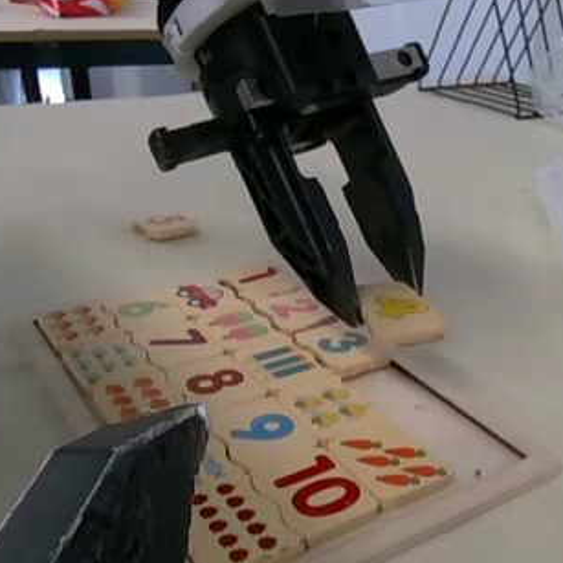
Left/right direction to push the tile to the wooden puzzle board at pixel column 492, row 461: right.
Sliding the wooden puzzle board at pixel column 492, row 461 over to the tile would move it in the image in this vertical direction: up.
